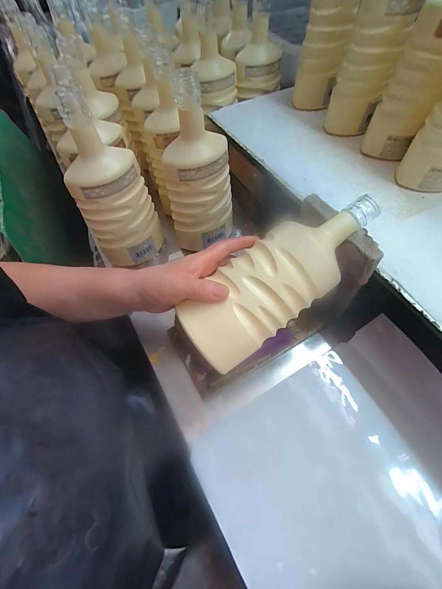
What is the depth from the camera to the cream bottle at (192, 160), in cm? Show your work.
Edges: (186, 68), (201, 250)
Physical span across the view ≈ 26.4 cm
Span in pixels = √((201 - 186)² + (250 - 68)²) = 183 px
Focal length ≈ 270 px
Depth = focal length · physical span / span in pixels = 270 · 26.4 / 183 = 39.0 cm
